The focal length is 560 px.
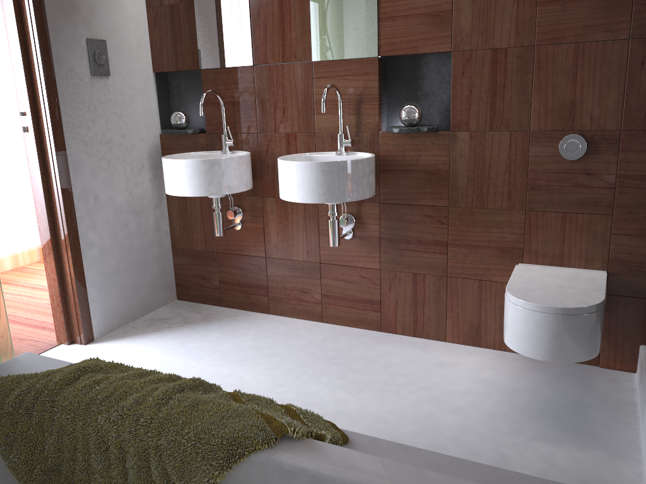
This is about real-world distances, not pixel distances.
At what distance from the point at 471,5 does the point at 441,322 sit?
1.35 metres

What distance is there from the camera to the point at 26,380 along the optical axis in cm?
126

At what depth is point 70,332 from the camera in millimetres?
2692

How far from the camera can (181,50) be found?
2831 millimetres

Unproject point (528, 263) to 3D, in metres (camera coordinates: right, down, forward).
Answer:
(0.85, 0.09, 2.32)

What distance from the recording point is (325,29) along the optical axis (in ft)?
8.08

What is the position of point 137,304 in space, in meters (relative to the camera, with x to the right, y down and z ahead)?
(-0.99, 0.33, 2.98)

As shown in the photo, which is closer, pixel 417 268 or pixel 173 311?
pixel 417 268

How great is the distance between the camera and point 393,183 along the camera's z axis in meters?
2.50

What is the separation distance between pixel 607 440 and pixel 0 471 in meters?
1.73

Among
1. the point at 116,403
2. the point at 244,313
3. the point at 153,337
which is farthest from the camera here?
the point at 244,313

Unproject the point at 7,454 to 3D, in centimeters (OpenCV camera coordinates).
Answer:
(-66, 44, 117)

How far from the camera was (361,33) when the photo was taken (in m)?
2.40

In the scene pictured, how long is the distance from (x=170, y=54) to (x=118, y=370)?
6.53 feet

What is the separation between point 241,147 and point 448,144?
105 cm

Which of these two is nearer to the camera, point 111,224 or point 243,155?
point 243,155

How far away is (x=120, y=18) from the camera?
107 inches

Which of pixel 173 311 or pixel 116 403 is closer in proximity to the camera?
pixel 116 403

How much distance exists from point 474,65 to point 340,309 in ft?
4.22

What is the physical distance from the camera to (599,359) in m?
2.28

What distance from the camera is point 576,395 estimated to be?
208 centimetres

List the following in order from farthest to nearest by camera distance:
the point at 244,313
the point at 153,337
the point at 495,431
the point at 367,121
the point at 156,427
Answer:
the point at 244,313 → the point at 153,337 → the point at 367,121 → the point at 495,431 → the point at 156,427

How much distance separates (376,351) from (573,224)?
3.21 feet
